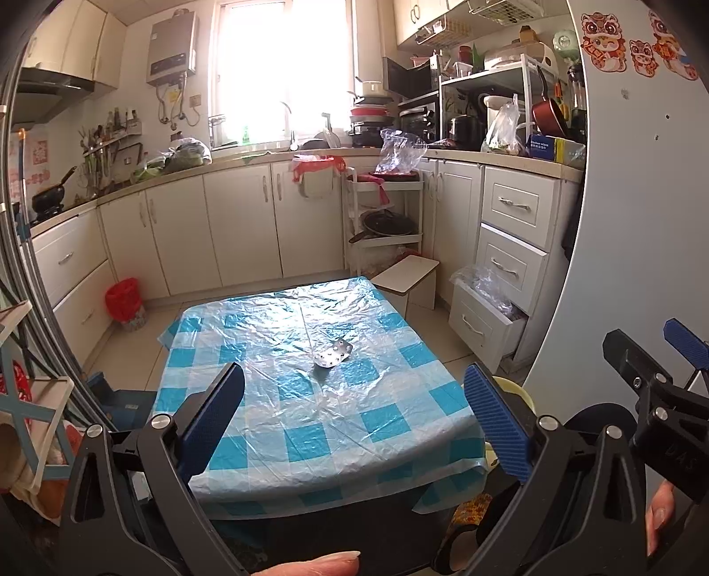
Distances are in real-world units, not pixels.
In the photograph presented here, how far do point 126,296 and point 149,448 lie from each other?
159.5cm

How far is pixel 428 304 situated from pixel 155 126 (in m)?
2.184

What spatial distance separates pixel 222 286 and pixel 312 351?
3.998 feet

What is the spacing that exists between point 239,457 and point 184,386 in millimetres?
187

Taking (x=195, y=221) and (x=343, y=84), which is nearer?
(x=195, y=221)

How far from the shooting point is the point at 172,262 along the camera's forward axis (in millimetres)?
1331

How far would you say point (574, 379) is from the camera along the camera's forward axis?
17.65 inches

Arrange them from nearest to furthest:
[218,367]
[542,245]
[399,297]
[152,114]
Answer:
1. [218,367]
2. [542,245]
3. [399,297]
4. [152,114]

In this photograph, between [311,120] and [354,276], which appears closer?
[354,276]

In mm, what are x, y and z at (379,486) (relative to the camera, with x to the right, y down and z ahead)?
(40, 290, 322)

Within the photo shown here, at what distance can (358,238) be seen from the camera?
4.203ft

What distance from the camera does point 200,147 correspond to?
1.174 metres

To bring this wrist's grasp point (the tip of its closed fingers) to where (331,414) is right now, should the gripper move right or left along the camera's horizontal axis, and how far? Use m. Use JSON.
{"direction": "left", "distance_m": 0.029}

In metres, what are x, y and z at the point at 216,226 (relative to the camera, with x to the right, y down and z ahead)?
(-0.732, -0.333, 1.323)

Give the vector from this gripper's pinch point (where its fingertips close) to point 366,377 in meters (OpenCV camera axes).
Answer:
(0.023, 0.110, 0.297)

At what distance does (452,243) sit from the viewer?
1.145m

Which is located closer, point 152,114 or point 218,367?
point 218,367

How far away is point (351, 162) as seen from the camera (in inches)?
52.97

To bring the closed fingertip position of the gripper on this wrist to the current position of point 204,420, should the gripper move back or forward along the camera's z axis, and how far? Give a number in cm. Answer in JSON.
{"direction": "back", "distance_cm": 5.7}

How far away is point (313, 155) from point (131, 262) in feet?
4.053

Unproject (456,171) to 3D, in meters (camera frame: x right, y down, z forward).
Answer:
(0.430, -0.480, 0.997)

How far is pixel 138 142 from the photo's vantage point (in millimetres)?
1302

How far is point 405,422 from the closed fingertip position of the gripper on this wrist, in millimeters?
269

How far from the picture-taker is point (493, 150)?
30.05 inches

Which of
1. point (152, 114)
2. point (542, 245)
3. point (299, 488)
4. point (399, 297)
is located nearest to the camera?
point (299, 488)

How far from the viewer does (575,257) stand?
0.431 metres

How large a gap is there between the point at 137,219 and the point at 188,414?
1.634 metres
